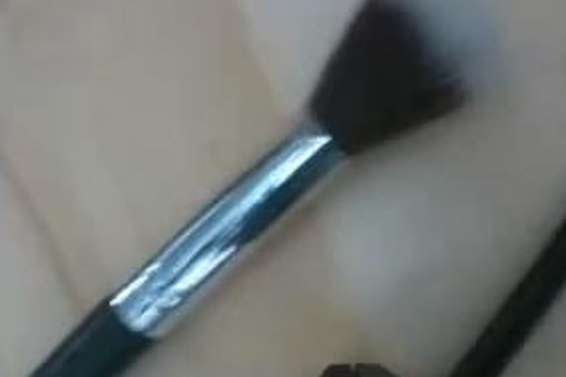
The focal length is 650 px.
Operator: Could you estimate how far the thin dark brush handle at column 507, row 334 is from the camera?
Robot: It's about 93 millimeters away.
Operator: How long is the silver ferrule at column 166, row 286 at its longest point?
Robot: I make the silver ferrule at column 166, row 286 about 45 millimeters.
